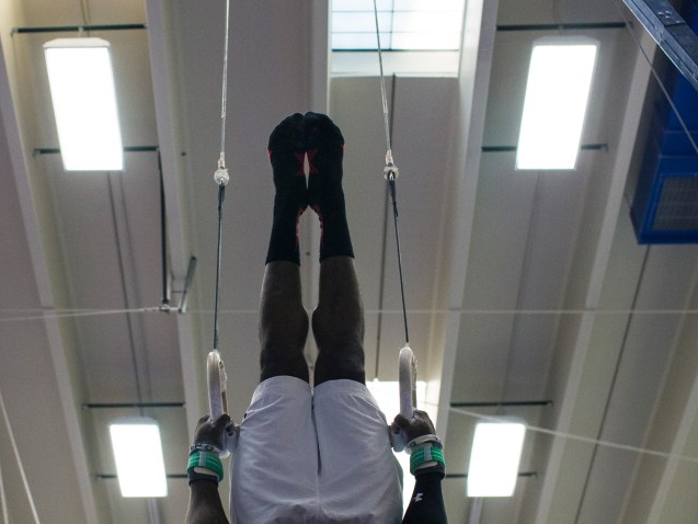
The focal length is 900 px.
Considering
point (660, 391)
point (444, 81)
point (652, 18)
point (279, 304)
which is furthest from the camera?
point (660, 391)

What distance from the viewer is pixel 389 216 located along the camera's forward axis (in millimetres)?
7537

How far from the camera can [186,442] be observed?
834 cm

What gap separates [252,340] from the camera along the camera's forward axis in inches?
302

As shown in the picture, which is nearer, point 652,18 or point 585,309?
point 652,18

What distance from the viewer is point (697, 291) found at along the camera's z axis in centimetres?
772

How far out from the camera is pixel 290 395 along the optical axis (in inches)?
162

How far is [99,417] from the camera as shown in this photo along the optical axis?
8.07m

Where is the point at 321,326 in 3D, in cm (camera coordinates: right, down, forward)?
(-13, 31, 435)

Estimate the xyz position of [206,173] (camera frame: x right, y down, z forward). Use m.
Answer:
(-1.13, -0.70, 7.07)

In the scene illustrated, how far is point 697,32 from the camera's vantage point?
6.21 meters

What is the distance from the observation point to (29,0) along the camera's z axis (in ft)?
21.4

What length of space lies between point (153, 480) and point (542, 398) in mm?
3665

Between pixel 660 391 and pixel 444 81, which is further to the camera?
pixel 660 391

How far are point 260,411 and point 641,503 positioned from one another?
19.1 ft

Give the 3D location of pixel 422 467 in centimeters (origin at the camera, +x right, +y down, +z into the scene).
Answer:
(29, 83, 370)

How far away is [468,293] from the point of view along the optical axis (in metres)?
7.86

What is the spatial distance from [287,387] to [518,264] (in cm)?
407

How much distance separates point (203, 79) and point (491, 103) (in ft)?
7.24

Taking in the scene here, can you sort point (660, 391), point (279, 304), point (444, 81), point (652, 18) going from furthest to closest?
point (660, 391), point (444, 81), point (279, 304), point (652, 18)

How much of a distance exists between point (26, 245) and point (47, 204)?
371 millimetres

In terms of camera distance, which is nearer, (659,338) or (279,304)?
(279,304)

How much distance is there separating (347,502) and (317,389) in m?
0.62
